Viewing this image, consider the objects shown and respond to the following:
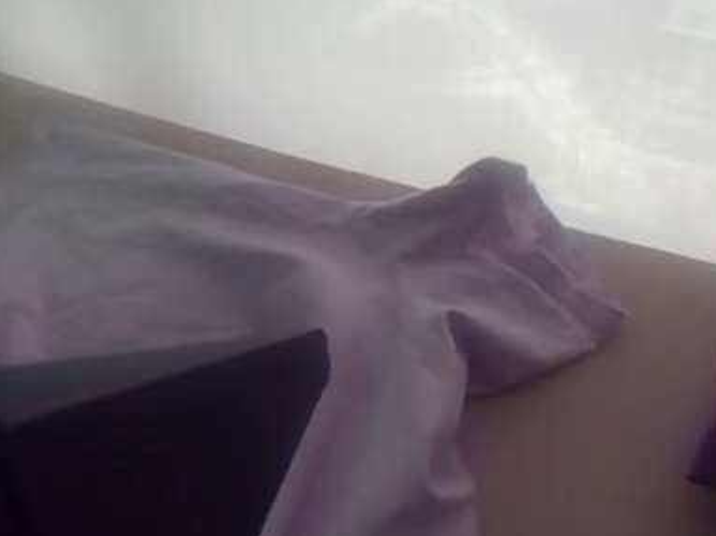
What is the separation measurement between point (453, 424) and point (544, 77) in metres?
0.40

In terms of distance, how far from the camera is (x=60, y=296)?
1.552 ft

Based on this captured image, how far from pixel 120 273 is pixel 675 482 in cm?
40.9

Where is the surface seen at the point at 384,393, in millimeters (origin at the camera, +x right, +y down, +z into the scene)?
(13, 73, 375)

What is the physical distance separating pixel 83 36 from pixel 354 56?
51.9cm

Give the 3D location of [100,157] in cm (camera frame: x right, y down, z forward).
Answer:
(-25.4, -9.6, 58.1)

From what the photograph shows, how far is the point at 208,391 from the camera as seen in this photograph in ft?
0.26

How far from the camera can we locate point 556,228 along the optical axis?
0.45 meters

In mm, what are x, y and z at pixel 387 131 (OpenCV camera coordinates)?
(34, -163, 761)

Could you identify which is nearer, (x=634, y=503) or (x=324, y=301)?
(x=634, y=503)

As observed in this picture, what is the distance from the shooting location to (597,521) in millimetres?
310

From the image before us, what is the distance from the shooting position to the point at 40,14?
0.95m

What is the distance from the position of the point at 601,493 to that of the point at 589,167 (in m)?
0.43

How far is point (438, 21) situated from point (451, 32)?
0.02m

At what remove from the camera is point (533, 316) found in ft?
1.32

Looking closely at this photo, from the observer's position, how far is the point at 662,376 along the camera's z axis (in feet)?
1.17

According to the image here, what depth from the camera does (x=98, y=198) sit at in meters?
0.54

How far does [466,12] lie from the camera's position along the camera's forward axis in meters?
0.60

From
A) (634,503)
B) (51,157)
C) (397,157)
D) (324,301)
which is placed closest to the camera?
(634,503)

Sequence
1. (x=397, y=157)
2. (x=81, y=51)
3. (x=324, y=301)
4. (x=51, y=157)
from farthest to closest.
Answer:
(x=81, y=51)
(x=397, y=157)
(x=51, y=157)
(x=324, y=301)

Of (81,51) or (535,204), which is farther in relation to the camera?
(81,51)

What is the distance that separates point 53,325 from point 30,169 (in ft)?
0.71

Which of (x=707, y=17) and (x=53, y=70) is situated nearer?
(x=707, y=17)
